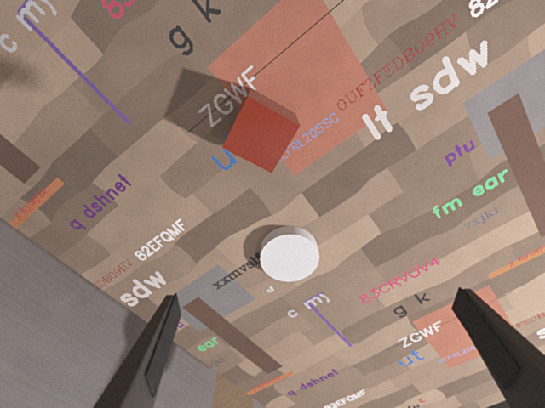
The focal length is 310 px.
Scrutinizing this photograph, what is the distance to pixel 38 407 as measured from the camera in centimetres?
44.1

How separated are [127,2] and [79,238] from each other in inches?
7.12

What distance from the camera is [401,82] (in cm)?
20.3

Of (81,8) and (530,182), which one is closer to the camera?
(81,8)

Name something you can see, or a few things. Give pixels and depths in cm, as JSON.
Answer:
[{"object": "block", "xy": [261, 131], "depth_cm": 18.2}, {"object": "cap", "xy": [289, 253], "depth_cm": 25.1}]

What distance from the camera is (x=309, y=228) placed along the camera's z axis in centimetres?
25.5

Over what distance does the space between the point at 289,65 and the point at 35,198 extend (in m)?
0.215

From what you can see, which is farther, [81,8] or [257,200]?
[257,200]

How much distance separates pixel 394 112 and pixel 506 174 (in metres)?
0.105

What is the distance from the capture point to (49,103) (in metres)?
0.205

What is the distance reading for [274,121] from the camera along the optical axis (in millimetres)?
179

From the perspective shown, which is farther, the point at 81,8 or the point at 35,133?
the point at 35,133

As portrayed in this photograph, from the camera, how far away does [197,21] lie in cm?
18.5

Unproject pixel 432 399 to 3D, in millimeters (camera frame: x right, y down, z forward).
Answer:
(192, 235, 372)

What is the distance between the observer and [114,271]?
0.273 meters

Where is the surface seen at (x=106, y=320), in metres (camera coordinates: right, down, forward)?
(-0.322, 0.227, 0.600)

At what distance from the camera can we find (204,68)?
197 millimetres

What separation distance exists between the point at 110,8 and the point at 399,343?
37.5 centimetres
